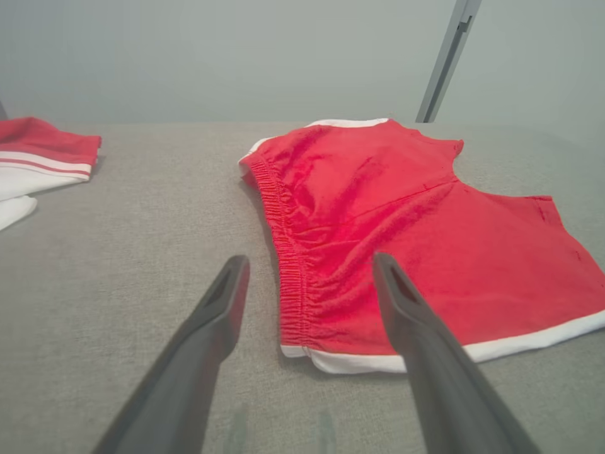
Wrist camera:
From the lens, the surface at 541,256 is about 27.4 centimetres away.
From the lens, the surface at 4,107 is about 62.8 centimetres away.
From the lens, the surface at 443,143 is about 41.1 centimetres away.
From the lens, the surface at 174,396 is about 6.1 centimetres away.
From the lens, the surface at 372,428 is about 17.2 centimetres away.
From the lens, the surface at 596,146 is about 112.9 centimetres away.
